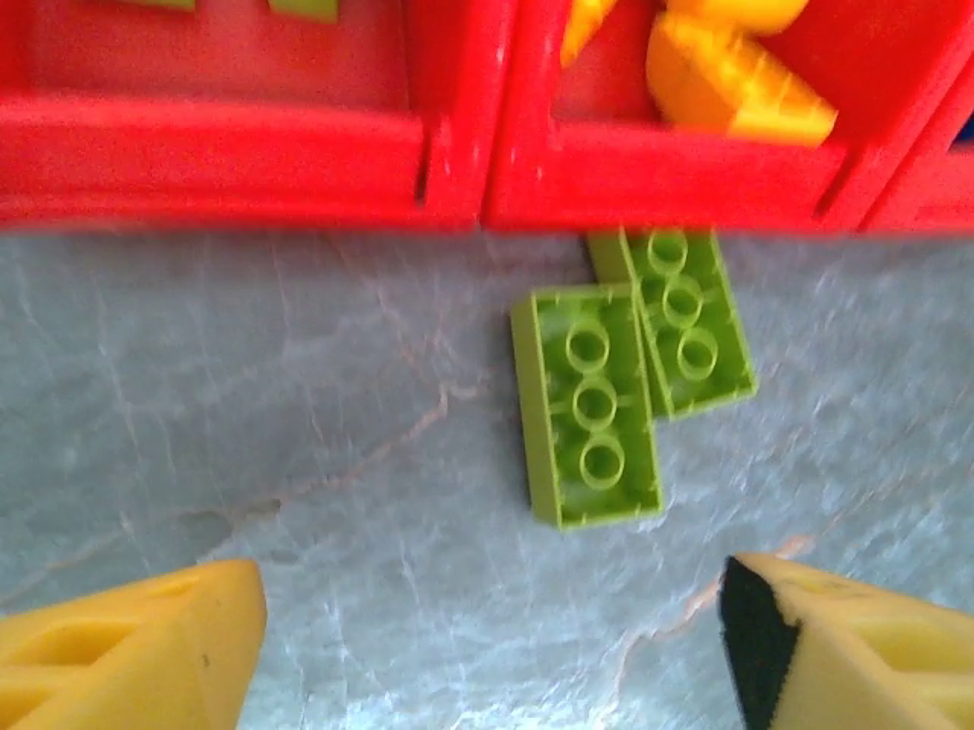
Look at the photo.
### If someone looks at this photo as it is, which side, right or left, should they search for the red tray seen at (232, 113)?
left

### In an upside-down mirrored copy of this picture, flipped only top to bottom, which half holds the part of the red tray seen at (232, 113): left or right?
left

